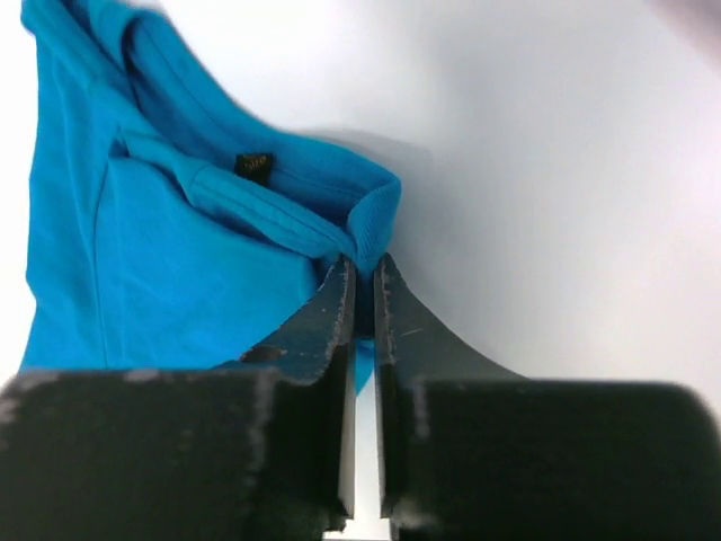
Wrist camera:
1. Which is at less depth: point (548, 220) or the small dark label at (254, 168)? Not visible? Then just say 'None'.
point (548, 220)
